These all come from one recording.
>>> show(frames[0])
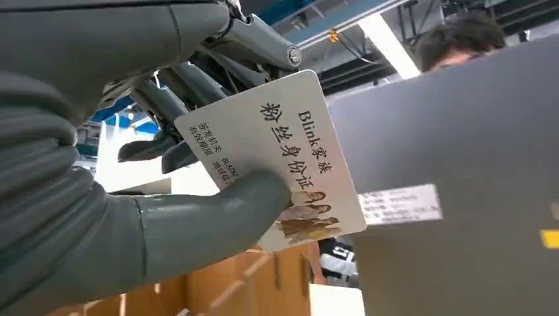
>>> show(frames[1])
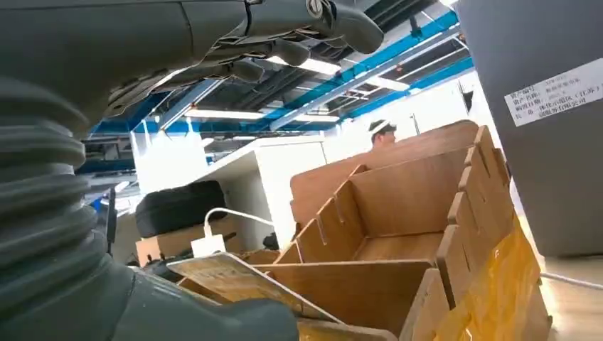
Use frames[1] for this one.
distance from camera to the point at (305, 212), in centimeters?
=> About 31.5 cm
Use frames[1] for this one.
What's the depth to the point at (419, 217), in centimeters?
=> About 23.8 cm
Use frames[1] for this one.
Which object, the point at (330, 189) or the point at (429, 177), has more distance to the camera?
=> The point at (330, 189)
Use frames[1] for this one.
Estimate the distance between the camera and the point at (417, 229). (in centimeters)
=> About 24.0 cm
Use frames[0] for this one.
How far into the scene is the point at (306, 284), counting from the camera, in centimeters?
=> About 21.5 cm
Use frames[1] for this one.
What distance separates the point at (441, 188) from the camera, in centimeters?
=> About 22.5 cm
